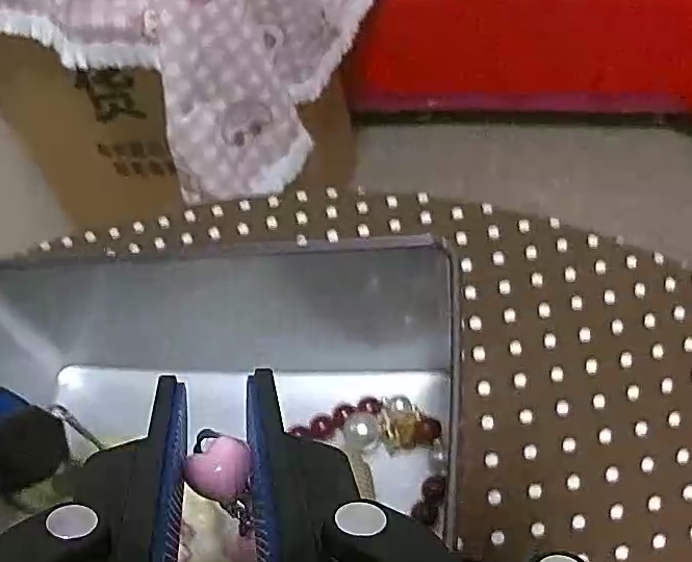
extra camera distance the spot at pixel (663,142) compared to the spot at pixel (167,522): 1.097 meters.
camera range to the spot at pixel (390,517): 0.083 meters.
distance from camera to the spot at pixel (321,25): 0.844 meters.
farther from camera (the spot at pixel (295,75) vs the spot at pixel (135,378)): The spot at pixel (295,75).
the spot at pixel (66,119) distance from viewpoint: 0.885 meters.
